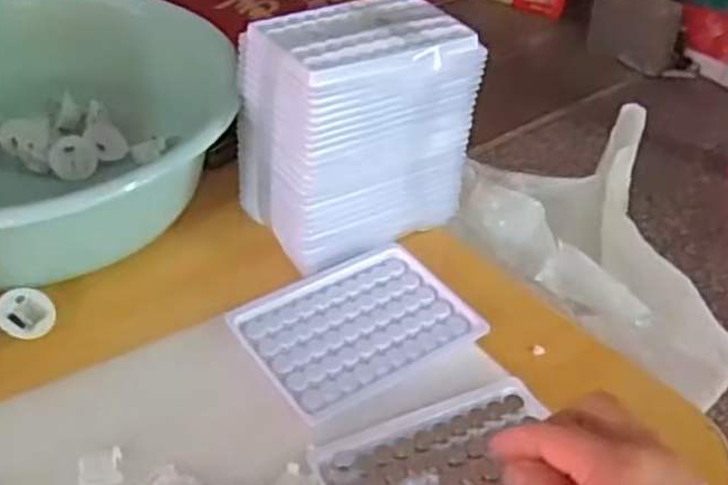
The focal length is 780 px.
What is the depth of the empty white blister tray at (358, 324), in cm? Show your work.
Opposite edges: (266, 373), (439, 279)
True span ≈ 11.9 cm
Span in the image = √((439 − 266)² + (373 − 279)²) = 197 px
Distance from the camera = focal length × true span ÷ span in the image = 780 × 11.9 ÷ 197 = 47.1 cm
